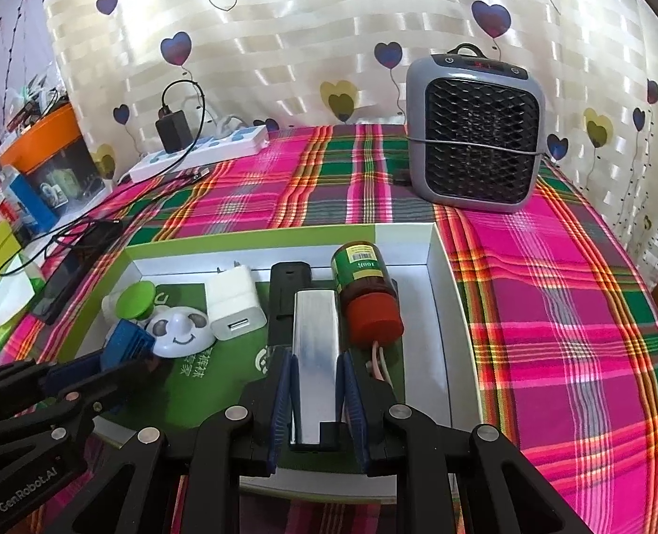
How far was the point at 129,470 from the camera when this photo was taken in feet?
0.149

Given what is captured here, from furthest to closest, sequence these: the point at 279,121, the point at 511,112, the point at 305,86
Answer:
the point at 279,121, the point at 305,86, the point at 511,112

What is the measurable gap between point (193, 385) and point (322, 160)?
286 mm

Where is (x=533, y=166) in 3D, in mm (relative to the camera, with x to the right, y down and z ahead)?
(163, -82, 179)

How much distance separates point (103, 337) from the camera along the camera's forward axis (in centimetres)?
16.5

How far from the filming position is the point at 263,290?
7.39 inches

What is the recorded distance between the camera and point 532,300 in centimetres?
15.6

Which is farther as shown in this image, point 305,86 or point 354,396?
point 305,86

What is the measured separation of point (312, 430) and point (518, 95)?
0.242 m

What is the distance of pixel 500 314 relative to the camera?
15.2 centimetres

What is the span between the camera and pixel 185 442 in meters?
0.062

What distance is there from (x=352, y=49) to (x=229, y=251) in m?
0.366

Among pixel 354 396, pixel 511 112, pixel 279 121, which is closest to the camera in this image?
pixel 354 396

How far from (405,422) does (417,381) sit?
0.067 m

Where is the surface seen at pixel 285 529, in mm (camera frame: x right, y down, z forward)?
(-17, 114, 86)

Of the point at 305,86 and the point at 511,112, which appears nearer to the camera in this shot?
the point at 511,112

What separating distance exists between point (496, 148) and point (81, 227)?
53.6cm

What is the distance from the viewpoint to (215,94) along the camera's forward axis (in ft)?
1.350

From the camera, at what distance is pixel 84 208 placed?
1.357 feet

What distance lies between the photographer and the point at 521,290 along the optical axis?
0.532ft

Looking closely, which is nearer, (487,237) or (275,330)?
(275,330)

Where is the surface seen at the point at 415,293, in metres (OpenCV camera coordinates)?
(0.053, 0.016, 0.172)

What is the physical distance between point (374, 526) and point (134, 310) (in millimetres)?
176
